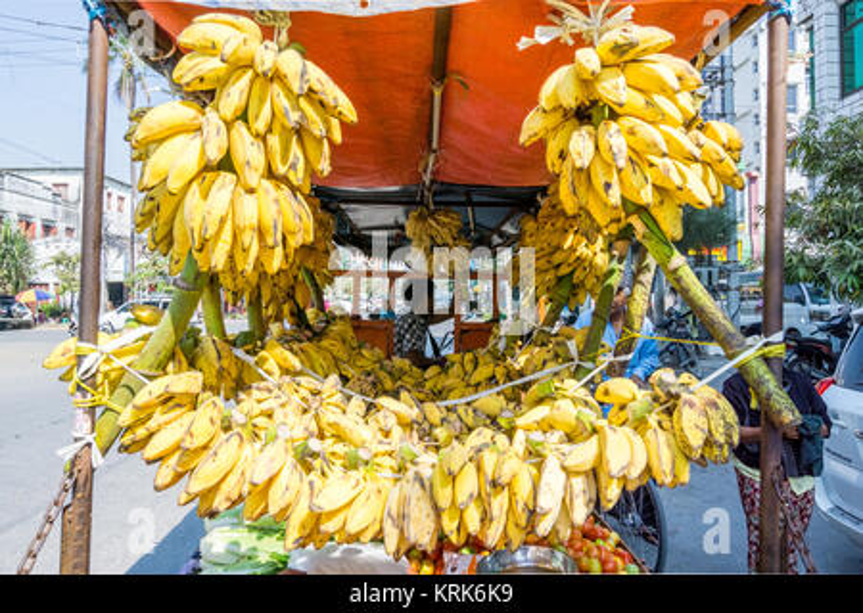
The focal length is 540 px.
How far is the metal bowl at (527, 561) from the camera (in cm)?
166.5
